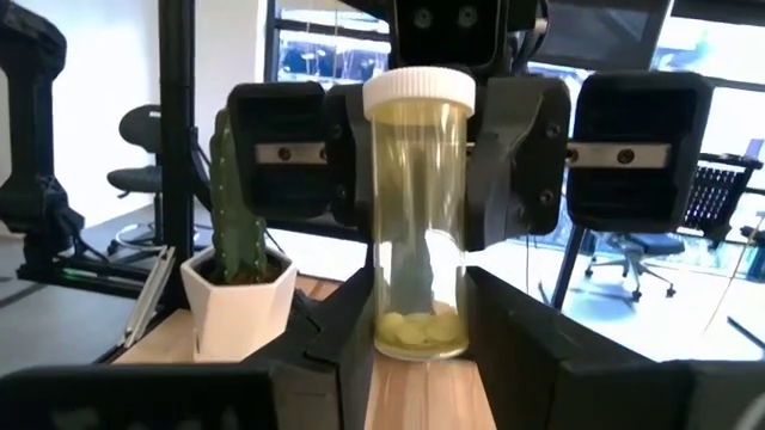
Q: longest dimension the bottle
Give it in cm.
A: about 6.8 centimeters
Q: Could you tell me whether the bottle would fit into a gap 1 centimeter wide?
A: no
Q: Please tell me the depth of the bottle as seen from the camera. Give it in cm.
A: about 9.0 centimeters
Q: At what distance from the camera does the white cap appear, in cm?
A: about 9.1 centimeters
